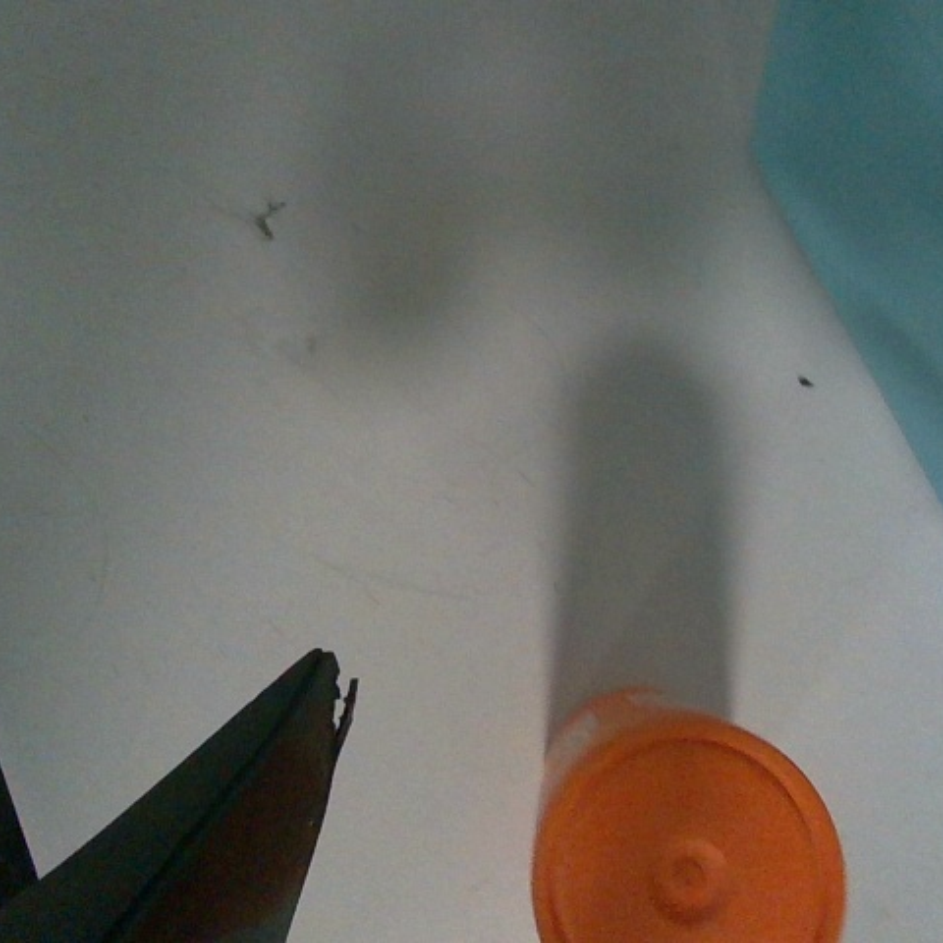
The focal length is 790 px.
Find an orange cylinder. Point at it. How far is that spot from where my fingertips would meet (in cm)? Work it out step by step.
Where the fingertips would meet: at (622, 656), depth ≈ 10.0 cm
Orange cylinder: at (684, 833), depth ≈ 10.7 cm
Forward = object depth - fingertip depth = 10.7 - 10.0 = 0.7 cm
Right of the fingertips ≈ 0.9 cm
Down from the fingertips ≈ 2.6 cm
Straight-line distance = sqrt(forward^2 + right^2 + down^2) = sqrt(0.7^2 + 0.9^2 + 2.6^2) = 2.8 cm
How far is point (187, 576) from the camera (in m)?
0.186
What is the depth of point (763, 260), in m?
0.206
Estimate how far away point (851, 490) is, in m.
0.199
